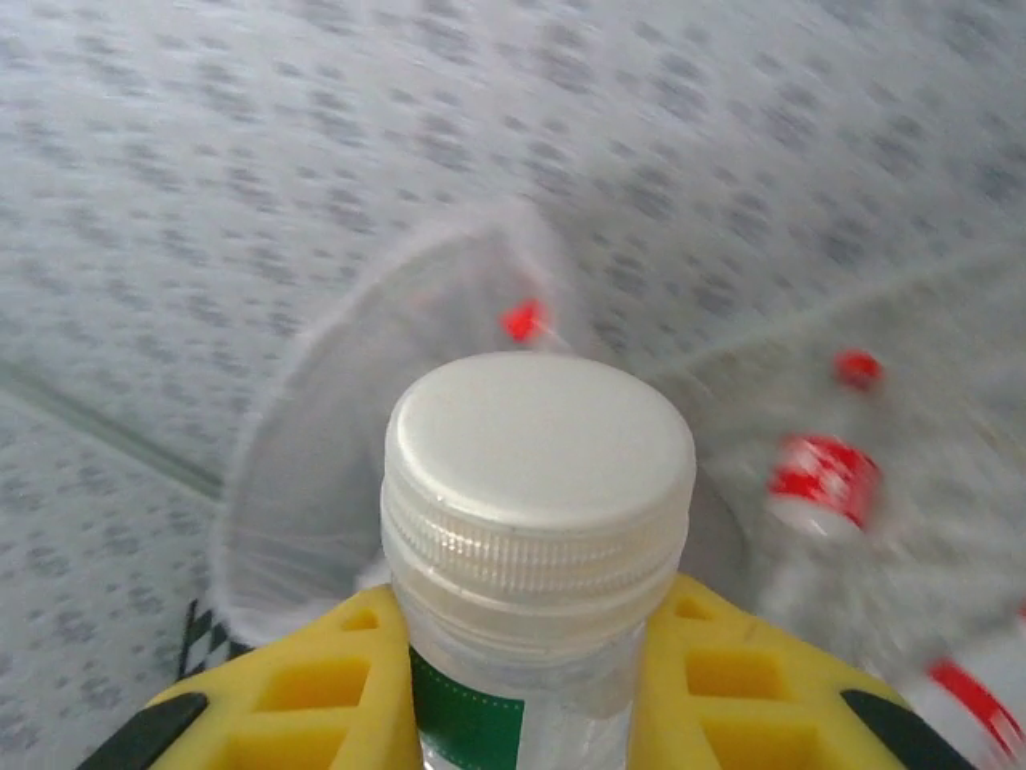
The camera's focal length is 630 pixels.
The breadth of the white cap at (x=539, y=469) is about 4 centimeters.
Between the white bottle at (x=970, y=693) and the white cap at (x=539, y=469), the one closer to the camera is the white cap.
The segment joining the white bottle at (x=970, y=693) and the red cap at (x=856, y=368) has a length of 22 centimeters.
